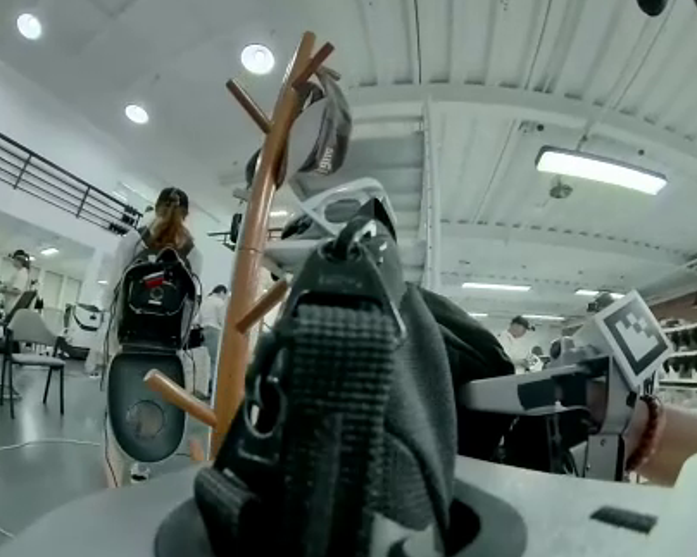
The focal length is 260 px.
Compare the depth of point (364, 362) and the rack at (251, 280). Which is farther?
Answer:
The rack at (251, 280).
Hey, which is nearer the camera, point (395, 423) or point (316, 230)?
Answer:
Point (395, 423).
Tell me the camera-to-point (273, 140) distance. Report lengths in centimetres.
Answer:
33.5 centimetres.
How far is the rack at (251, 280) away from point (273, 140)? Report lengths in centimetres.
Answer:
19.8 centimetres.
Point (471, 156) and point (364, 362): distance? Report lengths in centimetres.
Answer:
265.2 centimetres.
